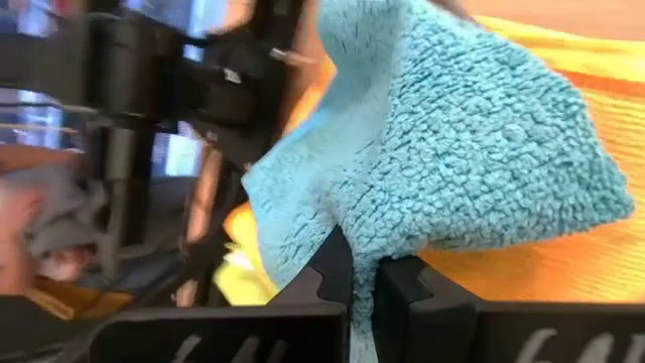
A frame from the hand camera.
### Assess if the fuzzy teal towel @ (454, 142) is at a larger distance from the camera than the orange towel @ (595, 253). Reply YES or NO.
NO.

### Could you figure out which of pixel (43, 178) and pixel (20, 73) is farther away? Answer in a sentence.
Depth comparison of pixel (43, 178) and pixel (20, 73): the farther is pixel (43, 178).

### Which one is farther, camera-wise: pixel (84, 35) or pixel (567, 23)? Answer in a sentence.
Out of pixel (84, 35) and pixel (567, 23), the one further from the camera is pixel (84, 35).

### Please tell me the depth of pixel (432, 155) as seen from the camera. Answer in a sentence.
Relative to the camera, pixel (432, 155) sits at a depth of 9.3 cm.

